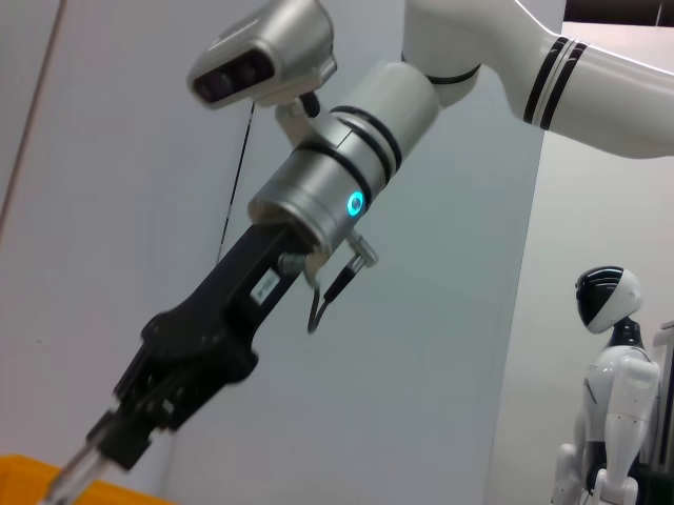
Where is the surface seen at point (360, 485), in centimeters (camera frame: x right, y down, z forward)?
(3.9, 28.7, 80.3)

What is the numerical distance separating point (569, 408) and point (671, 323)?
2.191ft

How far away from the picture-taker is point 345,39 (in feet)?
2.994

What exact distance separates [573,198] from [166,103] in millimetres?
2244

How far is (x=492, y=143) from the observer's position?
843mm

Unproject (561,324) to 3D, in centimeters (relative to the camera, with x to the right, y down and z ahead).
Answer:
(90.5, 26.9, 251.7)

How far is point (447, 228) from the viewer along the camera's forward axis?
83.6 centimetres

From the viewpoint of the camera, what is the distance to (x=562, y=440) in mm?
2447

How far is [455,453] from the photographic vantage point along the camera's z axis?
791 millimetres

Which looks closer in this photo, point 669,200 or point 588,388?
point 588,388

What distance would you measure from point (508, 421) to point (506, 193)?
1.876m

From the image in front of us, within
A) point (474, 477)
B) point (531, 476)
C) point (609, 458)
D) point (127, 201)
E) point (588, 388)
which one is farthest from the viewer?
point (531, 476)

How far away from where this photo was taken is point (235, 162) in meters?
0.893

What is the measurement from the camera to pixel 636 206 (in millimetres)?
2562

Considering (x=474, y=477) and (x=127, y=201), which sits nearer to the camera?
(x=127, y=201)

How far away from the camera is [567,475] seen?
7.058ft

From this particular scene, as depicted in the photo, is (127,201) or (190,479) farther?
(190,479)

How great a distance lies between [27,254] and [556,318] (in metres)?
2.312

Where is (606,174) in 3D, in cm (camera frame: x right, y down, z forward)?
(111.9, -33.2, 262.2)

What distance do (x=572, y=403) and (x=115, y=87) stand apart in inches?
90.08

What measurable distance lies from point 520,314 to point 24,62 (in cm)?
232.3

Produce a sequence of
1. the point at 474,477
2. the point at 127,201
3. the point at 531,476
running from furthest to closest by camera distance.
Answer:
the point at 531,476 → the point at 474,477 → the point at 127,201

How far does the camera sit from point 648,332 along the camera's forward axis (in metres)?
2.454
